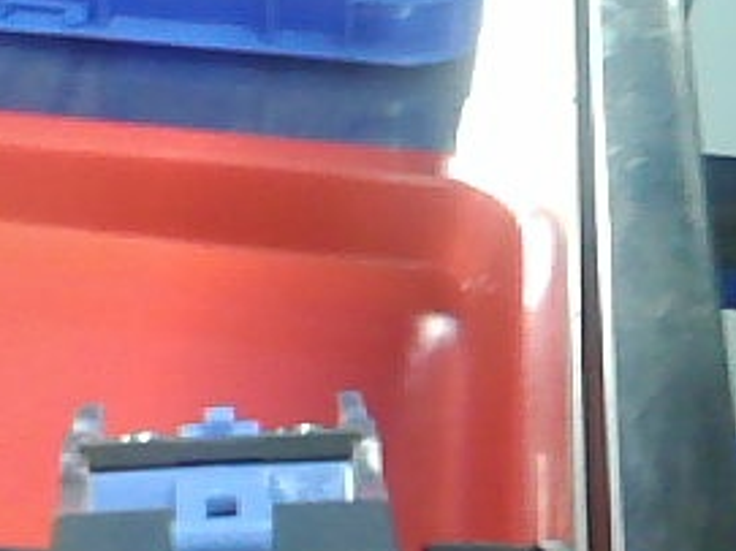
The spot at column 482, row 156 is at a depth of 47.6 centimeters.
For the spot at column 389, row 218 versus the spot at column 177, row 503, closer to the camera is the spot at column 177, row 503.
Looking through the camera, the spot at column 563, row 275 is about 39.3 centimeters away.
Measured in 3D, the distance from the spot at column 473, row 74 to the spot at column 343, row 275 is 11.9 centimeters.
